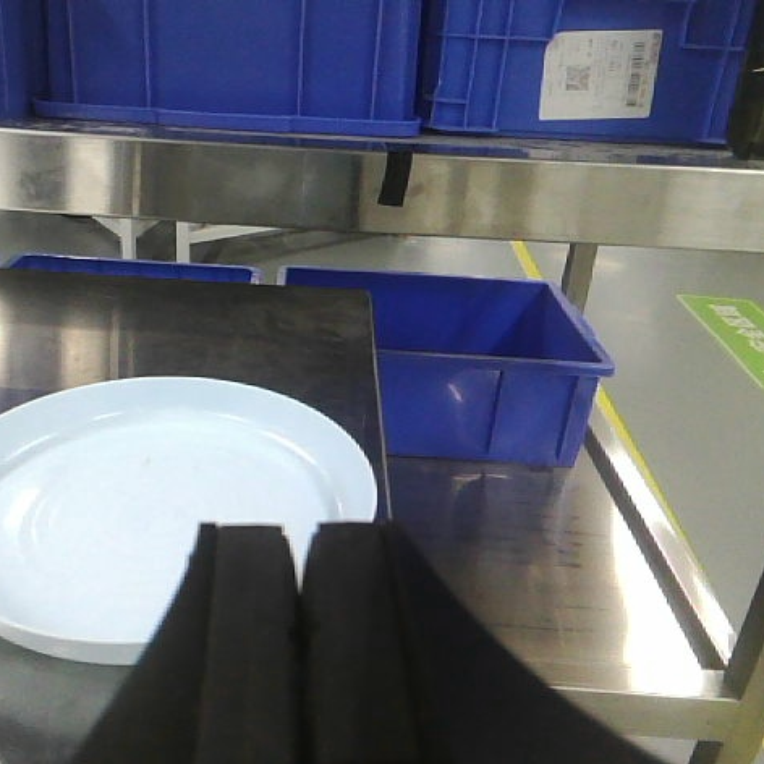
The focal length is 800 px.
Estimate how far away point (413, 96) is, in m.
0.764
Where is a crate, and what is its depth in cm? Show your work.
Position in the image: (544, 68)
Edges: (423, 72), (740, 72)
Apparent size = 740 − 423 = 317 px
True size ≈ 27.6 cm
Depth = focal length × true size ÷ apparent size = 800 × 27.6 ÷ 317 = 69.7 cm
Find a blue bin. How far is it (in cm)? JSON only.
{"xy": [491, 363], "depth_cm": 107.7}
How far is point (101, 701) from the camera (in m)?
0.268
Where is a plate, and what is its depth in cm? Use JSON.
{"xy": [59, 517], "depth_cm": 35.0}
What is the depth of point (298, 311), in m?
0.572
